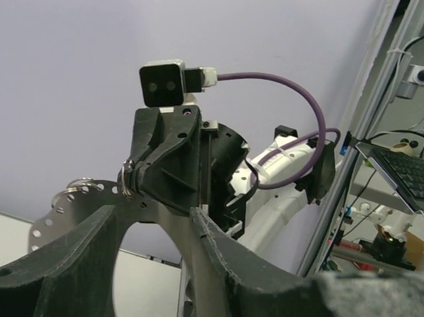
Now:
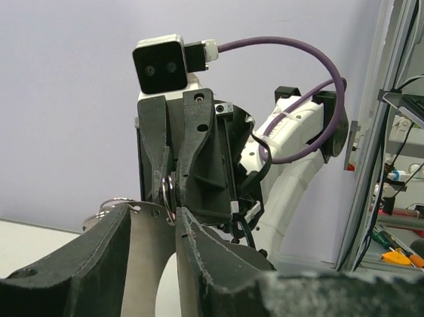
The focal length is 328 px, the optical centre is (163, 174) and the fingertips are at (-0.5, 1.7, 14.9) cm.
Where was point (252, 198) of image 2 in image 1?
[235, 217]
